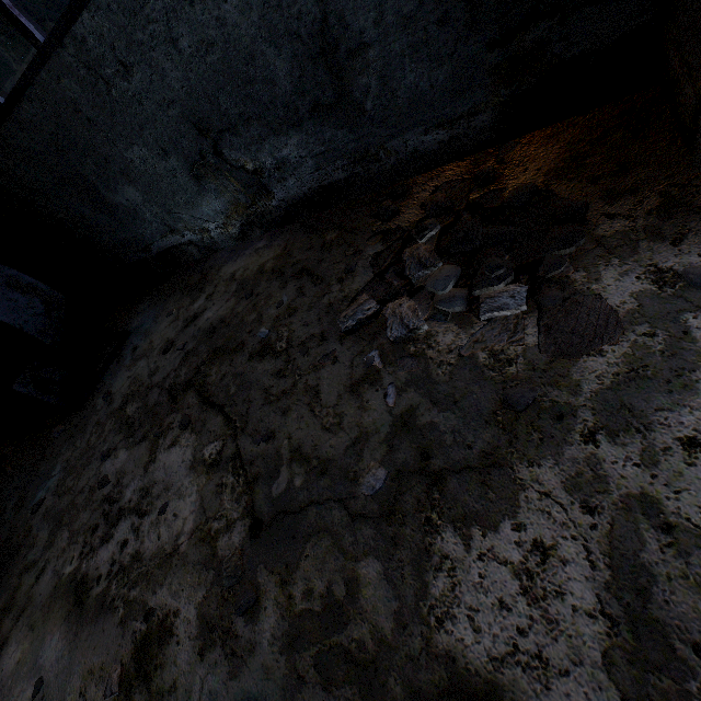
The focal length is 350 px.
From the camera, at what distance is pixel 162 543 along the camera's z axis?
2.70 m

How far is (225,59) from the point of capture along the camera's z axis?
3.25 meters

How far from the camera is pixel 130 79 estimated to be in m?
3.60

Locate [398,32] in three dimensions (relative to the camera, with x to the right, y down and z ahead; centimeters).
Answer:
(38, -254, 280)

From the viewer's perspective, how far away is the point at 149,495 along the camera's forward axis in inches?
122

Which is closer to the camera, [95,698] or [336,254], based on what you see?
[95,698]

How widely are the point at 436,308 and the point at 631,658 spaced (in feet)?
6.43

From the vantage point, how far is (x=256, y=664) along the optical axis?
1.87m

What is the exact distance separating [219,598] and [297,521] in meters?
0.68

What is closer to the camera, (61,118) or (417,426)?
(417,426)

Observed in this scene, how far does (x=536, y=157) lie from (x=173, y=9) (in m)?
3.35

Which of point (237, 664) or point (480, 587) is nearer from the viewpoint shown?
point (480, 587)

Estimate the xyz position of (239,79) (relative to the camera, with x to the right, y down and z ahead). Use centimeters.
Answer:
(-107, -260, 336)

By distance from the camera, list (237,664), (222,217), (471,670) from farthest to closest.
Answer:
(222,217) → (237,664) → (471,670)

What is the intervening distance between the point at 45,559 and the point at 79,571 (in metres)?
0.70

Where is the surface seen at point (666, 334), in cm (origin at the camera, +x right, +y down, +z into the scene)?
(158, -8, 175)

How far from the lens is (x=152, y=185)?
4.73 meters

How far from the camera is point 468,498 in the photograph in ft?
5.89

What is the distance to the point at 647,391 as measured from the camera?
5.44 ft

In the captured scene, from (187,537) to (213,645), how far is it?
0.77 m

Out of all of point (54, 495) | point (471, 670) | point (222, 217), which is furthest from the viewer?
point (222, 217)

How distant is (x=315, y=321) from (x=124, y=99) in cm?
329

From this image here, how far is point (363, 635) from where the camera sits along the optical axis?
170cm
